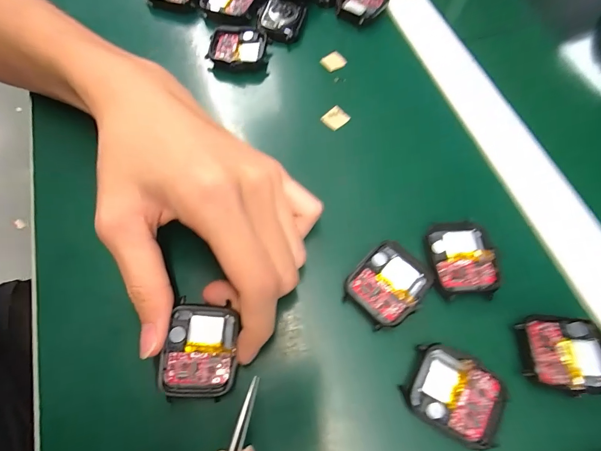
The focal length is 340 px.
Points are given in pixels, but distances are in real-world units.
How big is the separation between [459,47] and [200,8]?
0.22 meters

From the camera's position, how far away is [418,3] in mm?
308

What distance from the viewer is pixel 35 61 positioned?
0.20 meters

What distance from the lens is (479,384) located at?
17.1 cm

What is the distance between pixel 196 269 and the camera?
7.87 inches

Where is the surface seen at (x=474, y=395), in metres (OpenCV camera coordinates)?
(0.087, 0.085, 0.169)

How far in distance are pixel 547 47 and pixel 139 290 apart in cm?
211.0

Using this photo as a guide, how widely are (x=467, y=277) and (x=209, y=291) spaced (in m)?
0.15

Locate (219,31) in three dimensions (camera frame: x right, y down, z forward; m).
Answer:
(-0.065, -0.155, 0.271)

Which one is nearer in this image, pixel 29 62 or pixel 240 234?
pixel 240 234

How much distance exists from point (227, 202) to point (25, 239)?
3.822ft

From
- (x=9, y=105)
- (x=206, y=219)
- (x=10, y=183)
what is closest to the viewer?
(x=206, y=219)

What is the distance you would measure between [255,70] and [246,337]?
0.654 ft

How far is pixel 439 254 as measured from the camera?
200 mm

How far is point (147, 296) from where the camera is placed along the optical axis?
0.16m

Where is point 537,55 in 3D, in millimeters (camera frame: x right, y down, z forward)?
(1159, -830, 1654)

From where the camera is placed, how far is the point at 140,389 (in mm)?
178

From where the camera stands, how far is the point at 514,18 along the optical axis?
1771mm

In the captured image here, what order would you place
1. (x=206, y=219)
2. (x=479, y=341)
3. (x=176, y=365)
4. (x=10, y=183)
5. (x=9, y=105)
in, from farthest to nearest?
(x=9, y=105)
(x=10, y=183)
(x=479, y=341)
(x=176, y=365)
(x=206, y=219)

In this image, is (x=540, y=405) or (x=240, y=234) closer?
(x=240, y=234)

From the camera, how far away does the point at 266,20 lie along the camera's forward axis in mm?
279

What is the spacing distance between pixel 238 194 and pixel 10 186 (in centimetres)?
126.5
